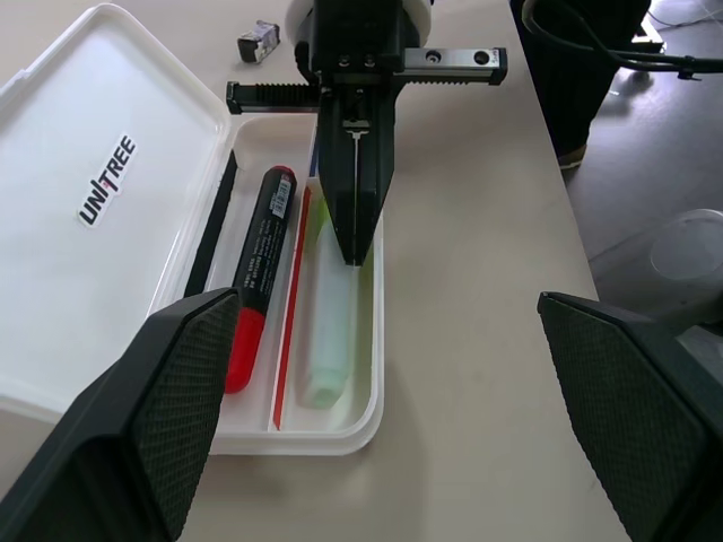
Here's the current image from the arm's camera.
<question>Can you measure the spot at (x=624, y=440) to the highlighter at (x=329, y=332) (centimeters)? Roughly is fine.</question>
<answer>12 centimeters</answer>
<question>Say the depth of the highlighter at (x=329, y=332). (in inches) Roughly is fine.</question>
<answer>7 inches</answer>
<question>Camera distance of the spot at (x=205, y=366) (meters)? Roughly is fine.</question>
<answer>0.08 meters</answer>
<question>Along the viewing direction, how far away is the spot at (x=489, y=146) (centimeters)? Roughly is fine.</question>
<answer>26 centimeters</answer>
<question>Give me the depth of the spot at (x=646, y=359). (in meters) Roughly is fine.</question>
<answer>0.07 meters</answer>
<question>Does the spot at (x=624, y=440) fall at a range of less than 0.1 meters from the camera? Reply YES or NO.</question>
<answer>YES</answer>
